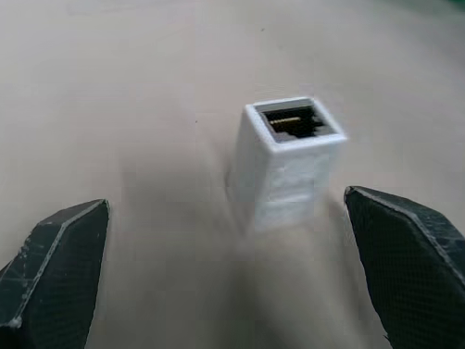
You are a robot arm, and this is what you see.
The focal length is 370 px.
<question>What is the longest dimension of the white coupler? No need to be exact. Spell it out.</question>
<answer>Four centimetres.</answer>
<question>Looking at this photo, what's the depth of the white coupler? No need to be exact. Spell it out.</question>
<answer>Nine centimetres.</answer>
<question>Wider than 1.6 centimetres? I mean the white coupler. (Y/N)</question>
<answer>Y.</answer>
